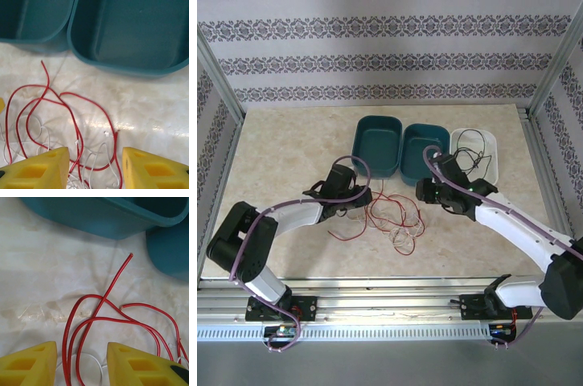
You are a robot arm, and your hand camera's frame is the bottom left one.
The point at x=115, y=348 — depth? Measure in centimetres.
8.2 cm

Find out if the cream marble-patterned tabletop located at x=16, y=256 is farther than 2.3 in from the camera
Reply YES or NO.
YES

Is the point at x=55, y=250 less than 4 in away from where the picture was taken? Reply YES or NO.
NO

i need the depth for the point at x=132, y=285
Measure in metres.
0.191 m

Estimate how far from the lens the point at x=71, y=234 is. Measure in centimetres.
15.3 cm

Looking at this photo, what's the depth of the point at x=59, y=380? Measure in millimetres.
131 mm

